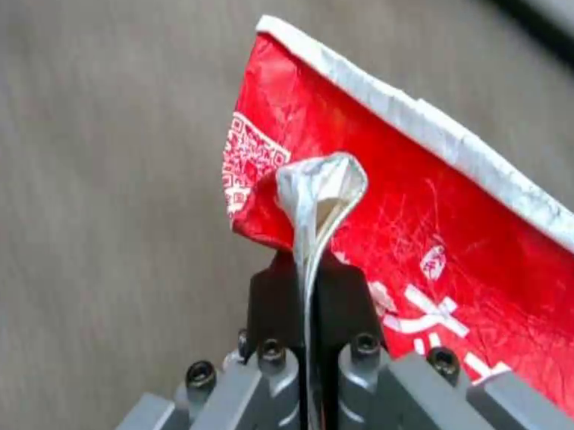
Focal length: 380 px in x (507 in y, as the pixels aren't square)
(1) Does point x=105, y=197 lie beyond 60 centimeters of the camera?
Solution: no
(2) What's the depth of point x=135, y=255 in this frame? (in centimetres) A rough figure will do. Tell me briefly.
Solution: In camera coordinates, point x=135, y=255 has a depth of 26 centimeters.
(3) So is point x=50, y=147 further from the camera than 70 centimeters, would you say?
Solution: no
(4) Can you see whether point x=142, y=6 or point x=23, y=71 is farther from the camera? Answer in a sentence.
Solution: Ranking point x=142, y=6 and point x=23, y=71 by depth, the farther comes out as point x=142, y=6.
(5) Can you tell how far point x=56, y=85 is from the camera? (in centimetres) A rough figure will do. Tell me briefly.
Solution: The range from the camera to point x=56, y=85 is 33 centimeters.
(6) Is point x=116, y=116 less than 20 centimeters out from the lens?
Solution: no
